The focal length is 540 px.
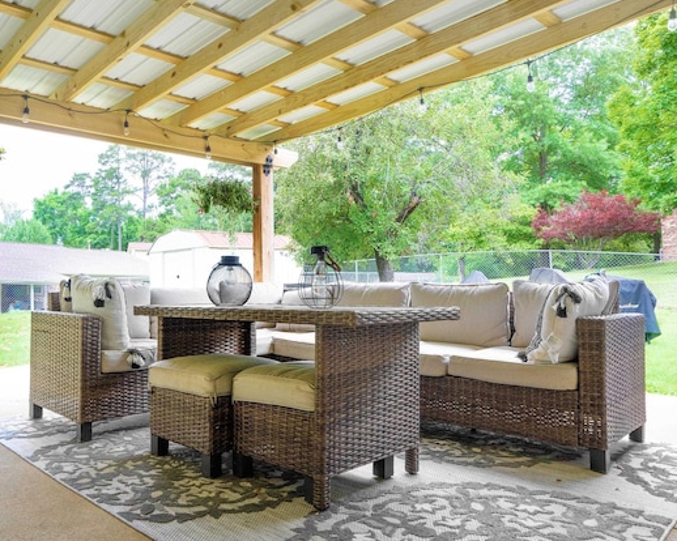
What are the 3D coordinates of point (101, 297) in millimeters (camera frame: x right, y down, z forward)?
(-1414, 161, 3165)

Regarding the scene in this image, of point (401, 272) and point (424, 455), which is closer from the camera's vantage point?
point (424, 455)

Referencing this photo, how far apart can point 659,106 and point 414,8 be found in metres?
5.10

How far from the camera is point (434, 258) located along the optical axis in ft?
23.9

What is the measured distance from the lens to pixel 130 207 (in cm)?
721

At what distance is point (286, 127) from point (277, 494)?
4090 millimetres

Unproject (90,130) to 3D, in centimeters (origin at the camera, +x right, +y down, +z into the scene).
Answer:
(-211, -119, 458)

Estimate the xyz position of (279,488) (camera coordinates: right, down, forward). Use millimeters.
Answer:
(-255, 933, 2255)

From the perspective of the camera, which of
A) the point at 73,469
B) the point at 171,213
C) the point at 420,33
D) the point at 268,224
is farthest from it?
the point at 171,213

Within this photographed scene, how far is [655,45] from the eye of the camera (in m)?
6.92

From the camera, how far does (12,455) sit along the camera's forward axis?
9.07 ft

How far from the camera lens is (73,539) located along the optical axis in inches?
70.5

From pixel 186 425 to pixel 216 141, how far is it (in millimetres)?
3599

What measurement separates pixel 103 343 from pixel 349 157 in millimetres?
5650

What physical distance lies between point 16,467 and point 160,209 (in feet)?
17.5

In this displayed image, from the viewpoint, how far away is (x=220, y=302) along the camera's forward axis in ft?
9.33

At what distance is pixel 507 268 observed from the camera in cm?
724

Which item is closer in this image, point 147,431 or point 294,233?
point 147,431

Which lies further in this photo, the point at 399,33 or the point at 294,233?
the point at 294,233

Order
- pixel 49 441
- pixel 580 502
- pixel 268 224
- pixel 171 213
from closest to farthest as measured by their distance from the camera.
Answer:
1. pixel 580 502
2. pixel 49 441
3. pixel 268 224
4. pixel 171 213

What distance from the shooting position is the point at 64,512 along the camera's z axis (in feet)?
6.61

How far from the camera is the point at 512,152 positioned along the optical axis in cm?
1176

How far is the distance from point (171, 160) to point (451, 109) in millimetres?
4391
